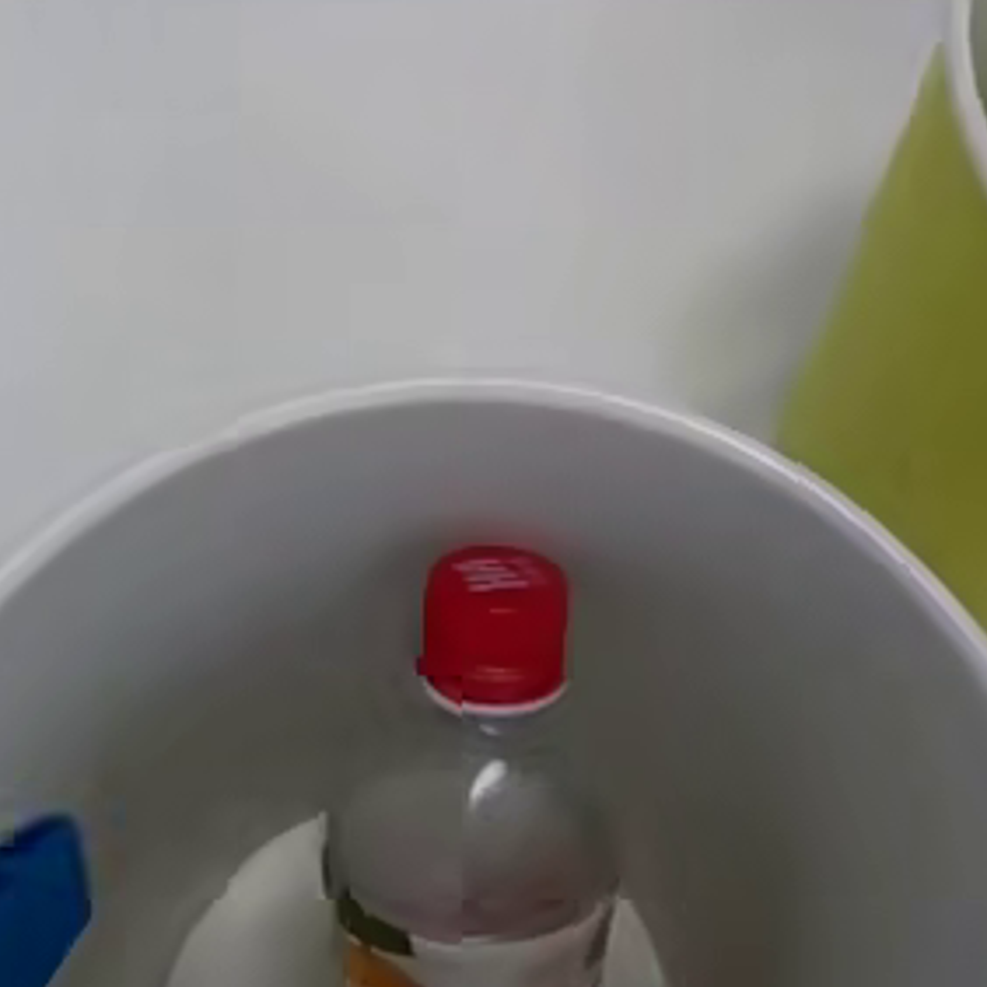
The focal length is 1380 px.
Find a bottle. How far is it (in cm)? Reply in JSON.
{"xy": [470, 890], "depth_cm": 29.4}
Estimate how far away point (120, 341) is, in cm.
48.7
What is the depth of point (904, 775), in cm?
27.1
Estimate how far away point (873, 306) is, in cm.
38.3
